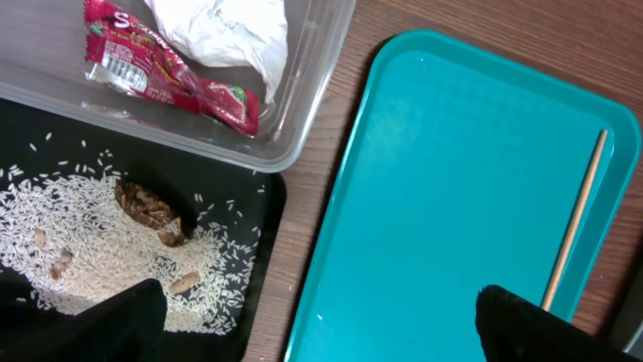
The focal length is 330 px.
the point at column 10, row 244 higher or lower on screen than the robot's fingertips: higher
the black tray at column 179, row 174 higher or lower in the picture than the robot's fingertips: higher
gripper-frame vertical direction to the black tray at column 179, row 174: down
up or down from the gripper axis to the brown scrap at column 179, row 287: down
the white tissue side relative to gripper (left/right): left
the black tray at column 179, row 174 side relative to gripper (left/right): left
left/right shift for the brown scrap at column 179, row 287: 0.129m to the left
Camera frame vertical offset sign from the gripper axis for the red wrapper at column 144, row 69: up
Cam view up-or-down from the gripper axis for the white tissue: up
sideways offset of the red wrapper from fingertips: 0.133m to the left
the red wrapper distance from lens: 0.243m
